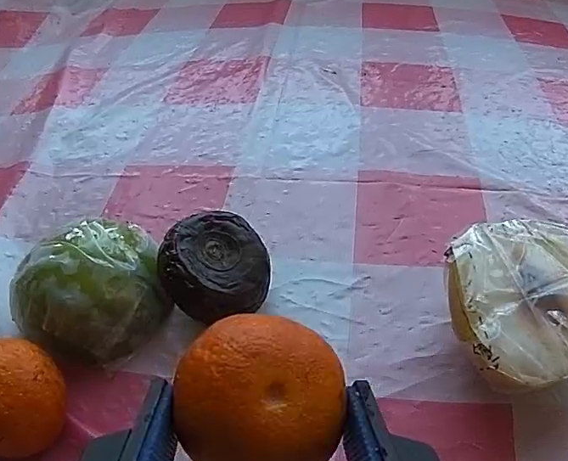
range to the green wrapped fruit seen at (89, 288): 163 millimeters
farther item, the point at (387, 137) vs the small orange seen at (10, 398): the point at (387, 137)
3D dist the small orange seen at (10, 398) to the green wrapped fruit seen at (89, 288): 45 millimeters
